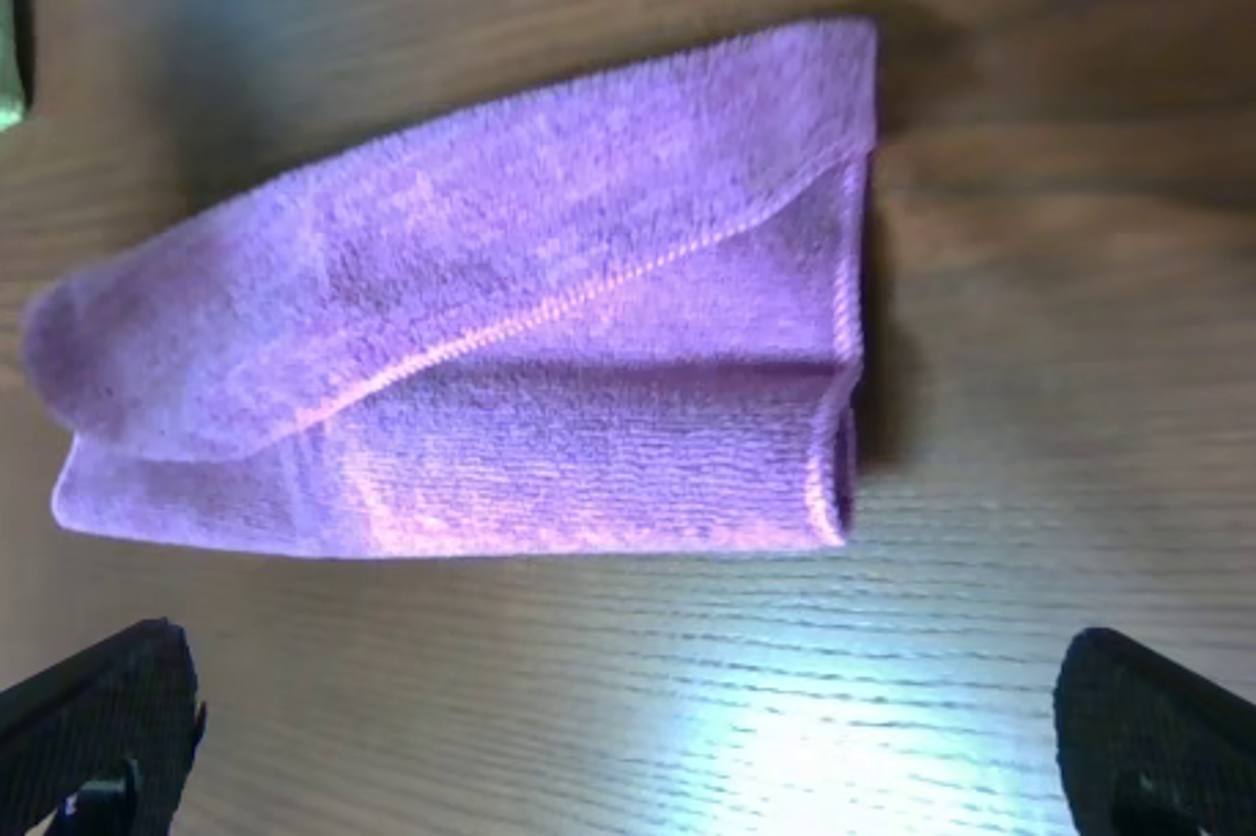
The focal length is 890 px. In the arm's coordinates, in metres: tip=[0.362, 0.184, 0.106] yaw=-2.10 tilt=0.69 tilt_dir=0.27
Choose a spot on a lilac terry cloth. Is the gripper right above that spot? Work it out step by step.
Lilac terry cloth: pixel (494, 343)
Going straight down, the gripper lands at: (893, 543)
Error right in the image ≈ -0.095 m
Error up in the image ≈ 0.046 m
Image right, in the arm's axes = (cos(yaw), sin(yaw)) = (cos(-2.10), sin(-2.10)) = (-0.505, -0.863)
Image up, in the arm's axes = (-sin(yaw), cos(yaw)) = (0.863, -0.505)
Move = error right × image right + error up × image up = -0.095 × (-0.505, -0.863) + 0.046 × (0.863, -0.505) = (0.088, 0.059) m
Target = tip + move = (0.362, 0.184) + (0.088, 0.059) = (0.450, 0.243) m
Length of the move = √(0.088² + 0.059²) = 0.106 m
Lined up (within 0.02 m)? 0.106 ≥ 0.02, so no
